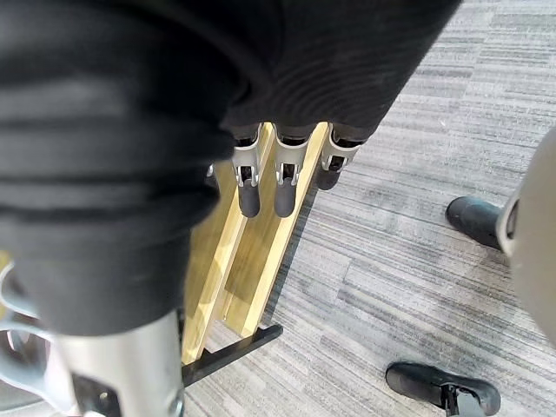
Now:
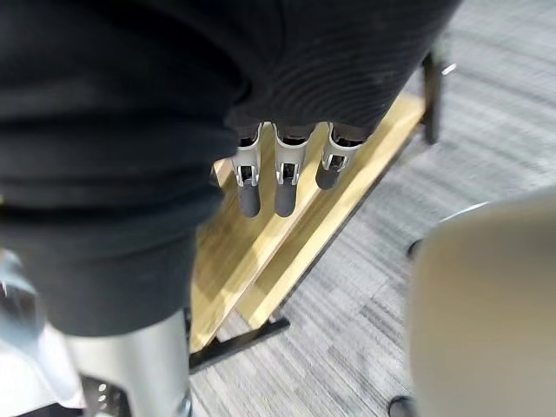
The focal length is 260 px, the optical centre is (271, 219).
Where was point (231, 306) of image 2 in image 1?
[209, 315]
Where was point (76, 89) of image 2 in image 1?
on the gripper
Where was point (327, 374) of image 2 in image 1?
[327, 365]
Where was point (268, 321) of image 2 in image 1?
[259, 328]
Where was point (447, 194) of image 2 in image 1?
[376, 173]
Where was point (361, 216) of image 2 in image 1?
[315, 212]
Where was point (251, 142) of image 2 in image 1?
on the gripper
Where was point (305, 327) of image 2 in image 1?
[296, 326]
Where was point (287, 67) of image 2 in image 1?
on the gripper
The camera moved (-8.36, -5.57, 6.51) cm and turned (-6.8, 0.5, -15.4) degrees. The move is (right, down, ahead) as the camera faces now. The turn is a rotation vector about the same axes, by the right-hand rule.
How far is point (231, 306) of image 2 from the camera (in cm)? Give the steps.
In image 1: (209, 315)
Lens distortion: small
With the camera's turn undone = (209, 315) rotated by (6.8, -0.5, 15.4) degrees = (190, 262)
Shift in y = 262 - 306 = -44 px
Pixels from centre = 262 - 219 = 43 px
Depth = (focal length * move down - pixels from centre * move ahead) / shift = (260 * (-5.57) - 43 * 6.51) / (-44) = (-1448.2 - 279.93) / (-44) = -1728.13 / (-44) = 39.3 cm
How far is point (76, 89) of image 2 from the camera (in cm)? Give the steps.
In image 1: it moves with the camera, so can't triangulate
Depth ≈ 3.8 cm
